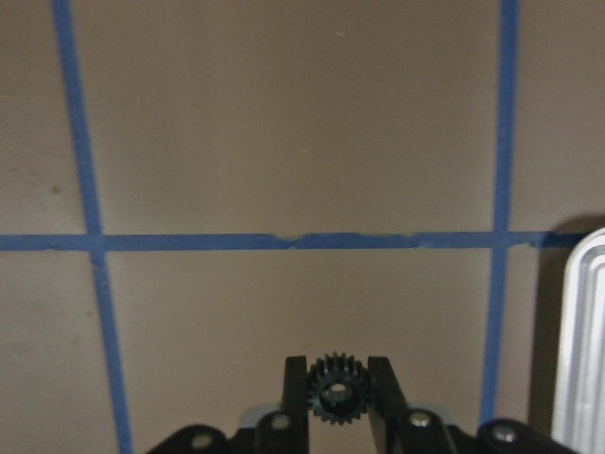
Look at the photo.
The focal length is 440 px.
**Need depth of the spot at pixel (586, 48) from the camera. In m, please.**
0.239 m

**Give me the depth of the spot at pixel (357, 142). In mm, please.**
252 mm

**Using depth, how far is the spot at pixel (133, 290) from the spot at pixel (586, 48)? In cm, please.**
29.8 cm

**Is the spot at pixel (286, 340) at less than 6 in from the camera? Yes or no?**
no

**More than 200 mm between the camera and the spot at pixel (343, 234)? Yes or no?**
yes

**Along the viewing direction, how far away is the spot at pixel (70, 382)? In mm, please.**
291 mm

